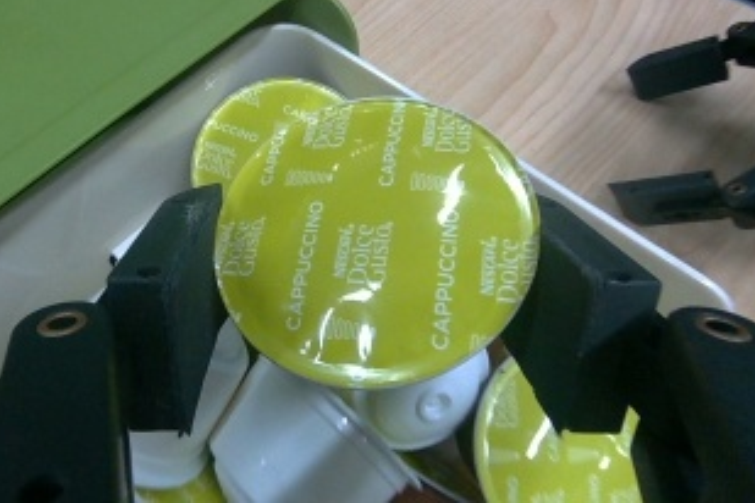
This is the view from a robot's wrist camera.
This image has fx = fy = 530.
Q1. Hey, can you tell me if the yellow lid located at (377, 247) is narrower than 20 millimetres?
(A) Yes
(B) No
A1. B

Q2. Compared to the yellow lid located at (377, 247), is the green-lidded Dolce Gusto cappuccino capsule located at (269, 103) down or up on screen?
(A) down
(B) up
A2. B

Q3. The green-lidded Dolce Gusto cappuccino capsule located at (269, 103) stays put; to reach it, must the yellow lid located at (377, 247) move farther from the camera or closer to it?
(A) closer
(B) farther
A3. B

